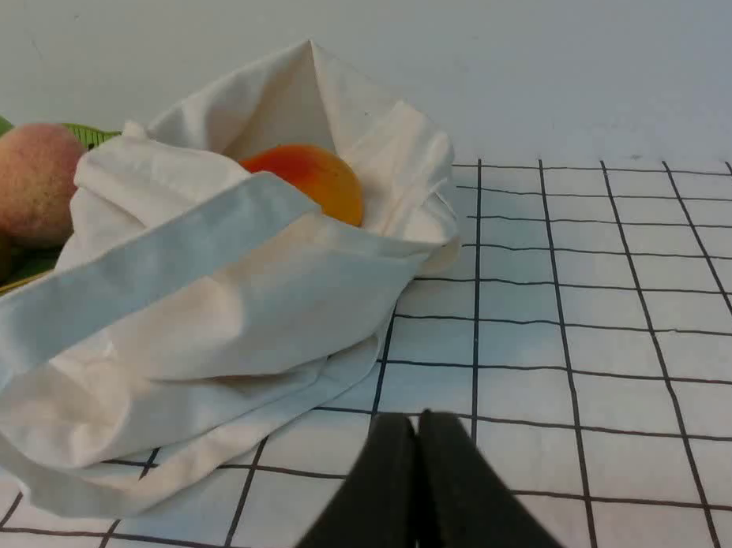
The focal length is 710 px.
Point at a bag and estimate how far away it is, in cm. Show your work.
Location: (187, 315)
Edges: (74, 195), (339, 396)
Size in pixels = √((339 - 74)² + (396 - 195)²) = 333 px
Physical size ≈ 15.4 cm
Distance from the camera = focal length × physical size / size in pixels = 710 × 15.4 / 333 = 32.8 cm
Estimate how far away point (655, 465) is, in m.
0.312
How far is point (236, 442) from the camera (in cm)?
32.5
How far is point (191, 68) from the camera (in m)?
0.548
